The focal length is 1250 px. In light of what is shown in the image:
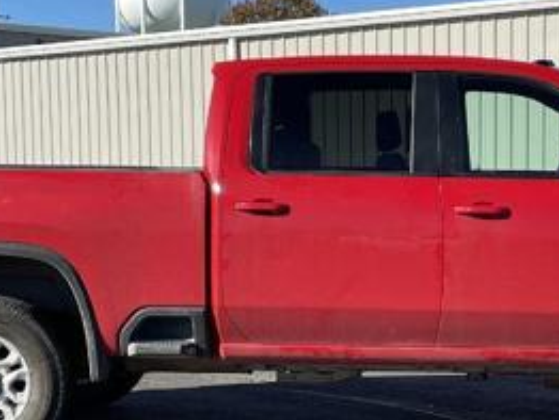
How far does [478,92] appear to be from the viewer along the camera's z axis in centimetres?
658

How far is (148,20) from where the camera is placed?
3734 centimetres

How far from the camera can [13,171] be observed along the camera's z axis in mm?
6649

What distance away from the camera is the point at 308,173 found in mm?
6501

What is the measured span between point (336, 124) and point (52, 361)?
1.93m

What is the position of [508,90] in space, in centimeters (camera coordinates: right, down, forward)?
(121, -63, 660)

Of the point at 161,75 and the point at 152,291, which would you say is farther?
the point at 161,75

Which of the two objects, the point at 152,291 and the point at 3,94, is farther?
the point at 3,94

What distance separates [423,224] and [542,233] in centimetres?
60

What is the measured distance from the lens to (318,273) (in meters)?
6.42

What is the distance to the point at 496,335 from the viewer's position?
637 centimetres

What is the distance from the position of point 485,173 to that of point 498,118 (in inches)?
21.2

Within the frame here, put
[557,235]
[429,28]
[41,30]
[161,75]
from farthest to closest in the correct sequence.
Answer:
[41,30], [161,75], [429,28], [557,235]

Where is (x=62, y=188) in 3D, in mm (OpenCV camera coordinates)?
(-1100, -103, 6545)

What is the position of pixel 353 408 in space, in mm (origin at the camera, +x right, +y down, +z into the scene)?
(486, 1317, 8255)

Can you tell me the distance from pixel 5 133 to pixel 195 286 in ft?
77.3

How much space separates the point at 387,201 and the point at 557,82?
1.11m

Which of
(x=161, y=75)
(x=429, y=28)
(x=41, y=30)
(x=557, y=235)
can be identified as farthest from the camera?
(x=41, y=30)

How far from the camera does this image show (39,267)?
6785mm

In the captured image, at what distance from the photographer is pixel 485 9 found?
20935mm

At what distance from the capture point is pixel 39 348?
261 inches

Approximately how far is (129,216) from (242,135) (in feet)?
2.36

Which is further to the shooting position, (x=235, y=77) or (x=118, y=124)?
(x=118, y=124)
